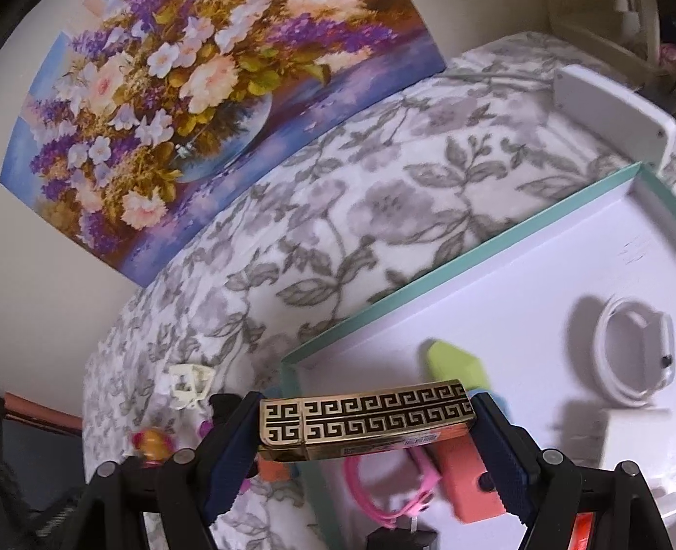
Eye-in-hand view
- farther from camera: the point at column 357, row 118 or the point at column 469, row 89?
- The point at column 357, row 118
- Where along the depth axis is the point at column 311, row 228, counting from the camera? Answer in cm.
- Roughly 27.4 cm
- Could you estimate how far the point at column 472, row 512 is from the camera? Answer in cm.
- Roughly 10.1 cm
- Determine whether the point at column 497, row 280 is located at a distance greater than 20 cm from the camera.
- No
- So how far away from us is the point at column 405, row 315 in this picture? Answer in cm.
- Roughly 18.7 cm
